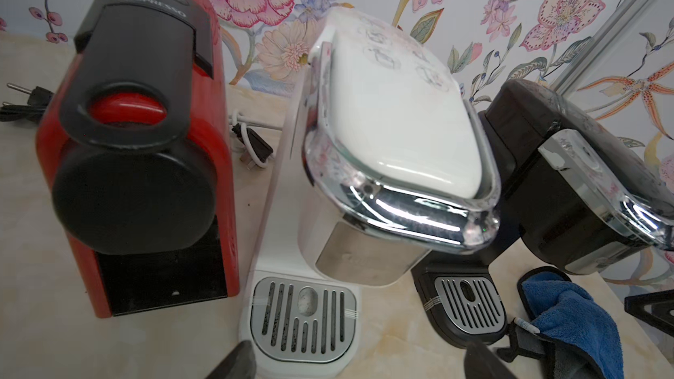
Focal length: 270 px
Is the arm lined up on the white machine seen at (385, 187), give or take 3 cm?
no

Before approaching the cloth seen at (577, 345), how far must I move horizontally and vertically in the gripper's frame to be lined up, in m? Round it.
right by 0.26 m, down by 0.20 m

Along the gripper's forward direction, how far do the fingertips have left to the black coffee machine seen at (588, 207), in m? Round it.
0.12 m

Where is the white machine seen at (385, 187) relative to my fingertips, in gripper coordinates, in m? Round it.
right by 0.01 m, up by 0.05 m, forward by 0.03 m

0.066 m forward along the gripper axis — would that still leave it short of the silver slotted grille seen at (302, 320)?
yes

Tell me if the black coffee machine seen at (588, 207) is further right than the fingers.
yes

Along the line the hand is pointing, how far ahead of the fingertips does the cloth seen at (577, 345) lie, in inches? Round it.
6 in

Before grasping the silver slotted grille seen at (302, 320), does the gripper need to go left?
yes

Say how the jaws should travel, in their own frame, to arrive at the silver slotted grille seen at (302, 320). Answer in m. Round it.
left by 0.06 m, down by 0.12 m, forward by 0.12 m

